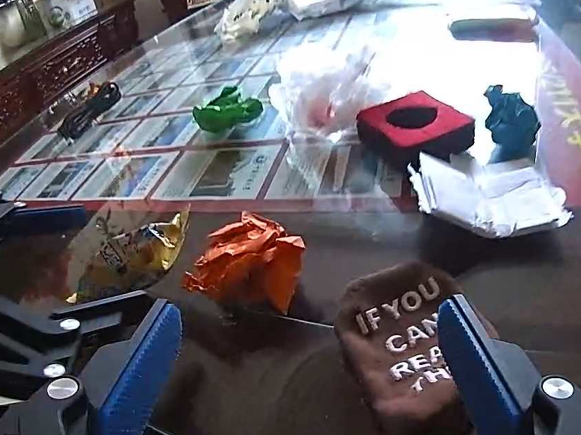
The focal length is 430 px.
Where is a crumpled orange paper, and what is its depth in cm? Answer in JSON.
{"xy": [253, 259], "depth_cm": 20.2}
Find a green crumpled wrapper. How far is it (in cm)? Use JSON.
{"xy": [229, 107], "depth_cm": 37.2}
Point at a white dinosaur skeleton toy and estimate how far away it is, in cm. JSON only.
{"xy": [253, 5], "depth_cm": 66.4}
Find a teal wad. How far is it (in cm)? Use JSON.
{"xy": [514, 120], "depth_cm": 26.9}
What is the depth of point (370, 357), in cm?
17.6
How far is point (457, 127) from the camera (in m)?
0.28
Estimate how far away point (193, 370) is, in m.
0.20
